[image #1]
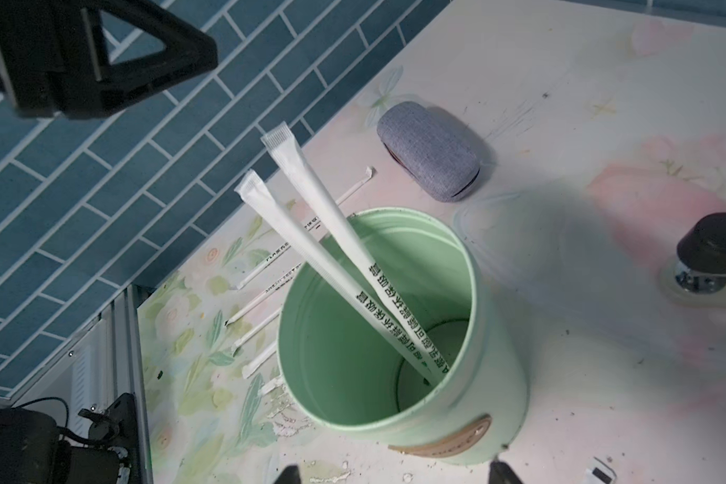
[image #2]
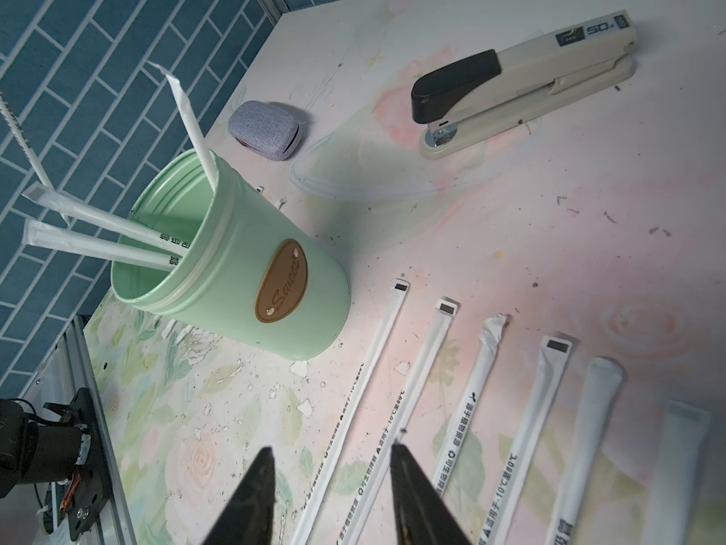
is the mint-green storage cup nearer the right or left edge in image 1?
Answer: right
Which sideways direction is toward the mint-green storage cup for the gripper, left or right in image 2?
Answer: left
